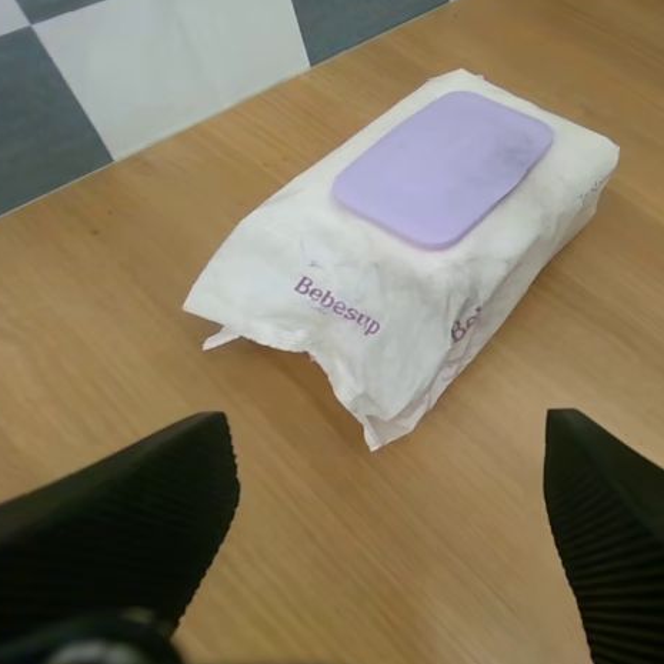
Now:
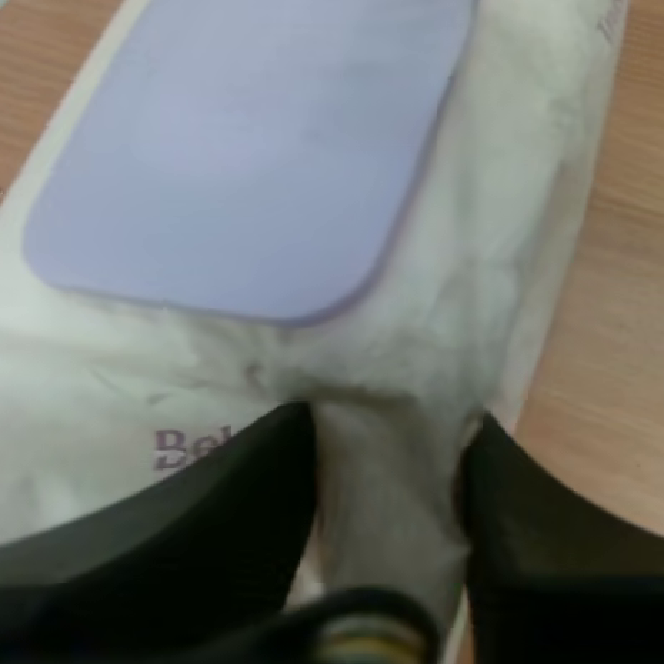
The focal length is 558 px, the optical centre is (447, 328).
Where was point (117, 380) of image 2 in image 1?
[351, 250]
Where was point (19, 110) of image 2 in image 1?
[290, 134]
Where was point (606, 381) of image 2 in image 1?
[538, 358]
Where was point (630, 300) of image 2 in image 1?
[564, 328]
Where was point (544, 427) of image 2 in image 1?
[500, 366]
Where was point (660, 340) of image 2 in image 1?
[571, 350]
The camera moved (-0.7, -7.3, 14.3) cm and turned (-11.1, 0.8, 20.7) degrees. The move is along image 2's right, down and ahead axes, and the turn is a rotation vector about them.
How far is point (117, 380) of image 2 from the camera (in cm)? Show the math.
Match in image 1: (351, 250)
Lens distortion: small
Without the rotation = (351, 250) rotated by (11.1, -0.8, -20.7) degrees = (297, 180)
Parallax in y = 180 - 380 = -200 px
Pixels from centre = 180 - 328 = -148 px
Depth = (focal length · move down - pixels from centre · move ahead) / parallax = (558 · (-7.3) - (-148) · 14.3) / (-200) = (-4073.4 - (-2116.4)) / (-200) = -1957 / (-200) = 9.8 cm
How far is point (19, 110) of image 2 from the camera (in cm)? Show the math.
Match in image 1: (290, 134)
Lens distortion: small
Without the rotation = (290, 134) rotated by (11.1, -0.8, -20.7) degrees = (185, 82)
Parallax in x = 185 - 19 = 166 px
Pixels from centre = 185 - 447 = -262 px
Depth = (focal length · move right - pixels from centre · move ahead) / parallax = (558 · (-0.7) - (-262) · 14.3) / 166 = (-390.6 - (-3746.6)) / 166 = 3356 / 166 = 20.2 cm
